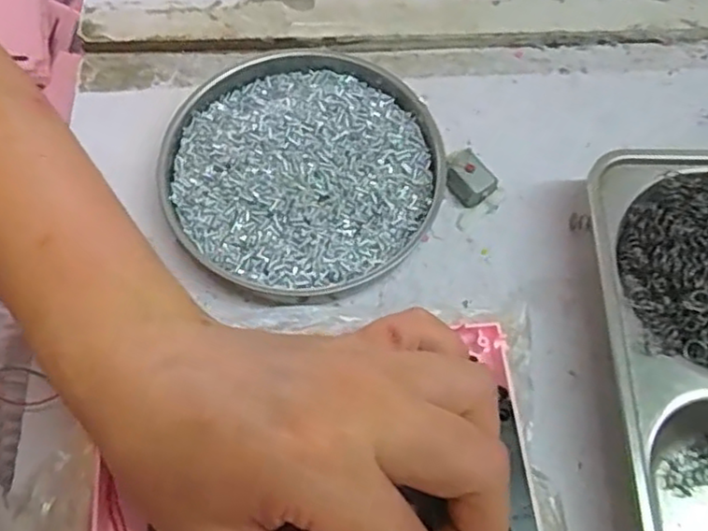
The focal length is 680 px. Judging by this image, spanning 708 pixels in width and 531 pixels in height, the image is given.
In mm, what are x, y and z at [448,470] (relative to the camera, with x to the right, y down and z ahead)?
(27, 59, 196)

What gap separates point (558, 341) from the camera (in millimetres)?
320

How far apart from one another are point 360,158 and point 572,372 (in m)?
0.145

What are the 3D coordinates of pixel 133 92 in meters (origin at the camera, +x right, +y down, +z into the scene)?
(-0.123, -0.096, 0.378)

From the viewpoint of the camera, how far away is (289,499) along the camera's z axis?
18.6 centimetres

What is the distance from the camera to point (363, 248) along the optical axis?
0.320 m

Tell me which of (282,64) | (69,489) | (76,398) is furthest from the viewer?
(282,64)

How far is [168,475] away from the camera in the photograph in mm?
199

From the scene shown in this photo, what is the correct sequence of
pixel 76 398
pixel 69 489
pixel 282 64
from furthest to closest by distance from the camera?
pixel 282 64 > pixel 69 489 > pixel 76 398

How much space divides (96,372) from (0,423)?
6.16 inches

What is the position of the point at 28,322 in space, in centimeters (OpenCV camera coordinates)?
(-11.0, 1.9, 23.0)

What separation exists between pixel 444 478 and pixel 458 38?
0.901 ft

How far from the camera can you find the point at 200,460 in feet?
0.638

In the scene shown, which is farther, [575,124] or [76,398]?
[575,124]

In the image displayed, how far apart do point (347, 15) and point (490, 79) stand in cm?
9.0

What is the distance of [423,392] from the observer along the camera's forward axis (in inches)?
8.23

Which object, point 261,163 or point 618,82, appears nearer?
point 261,163

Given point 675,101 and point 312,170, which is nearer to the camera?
point 312,170

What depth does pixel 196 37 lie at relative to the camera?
15.22 inches

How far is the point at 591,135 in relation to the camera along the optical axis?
37.0 cm

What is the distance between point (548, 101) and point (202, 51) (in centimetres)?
19.8

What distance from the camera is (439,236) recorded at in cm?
34.5

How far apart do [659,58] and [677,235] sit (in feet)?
0.444
